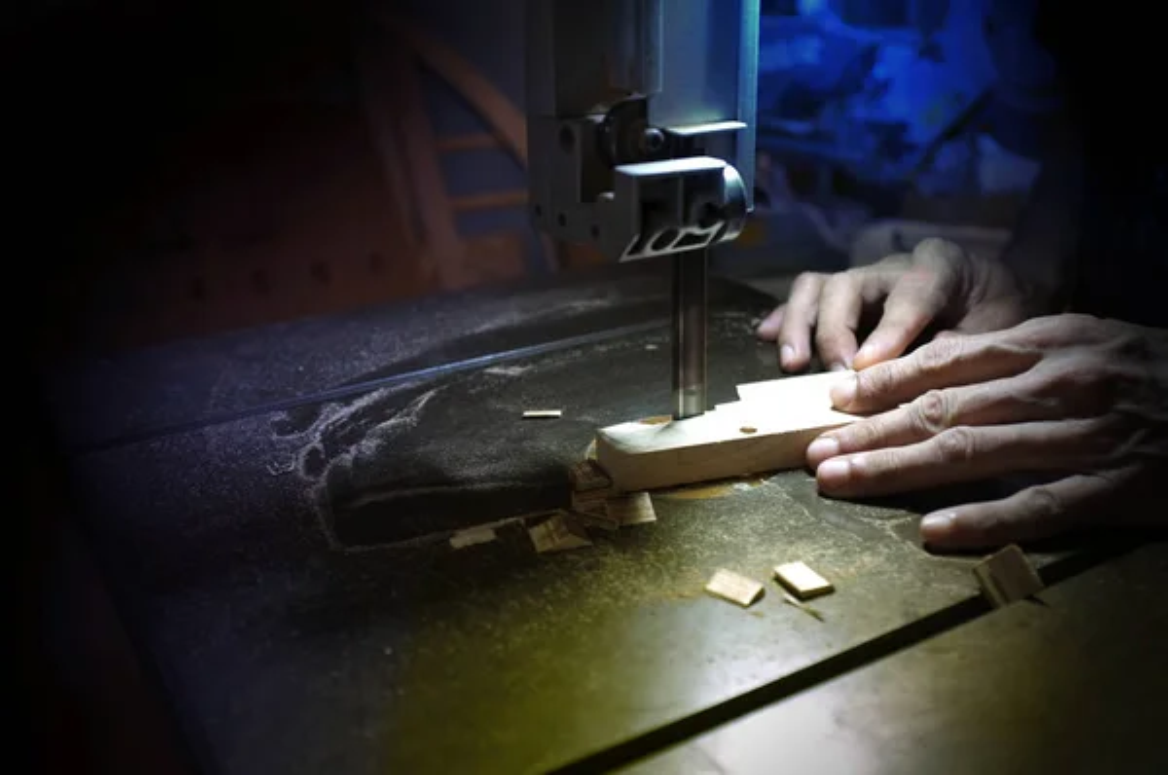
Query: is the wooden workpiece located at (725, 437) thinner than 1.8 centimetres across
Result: no
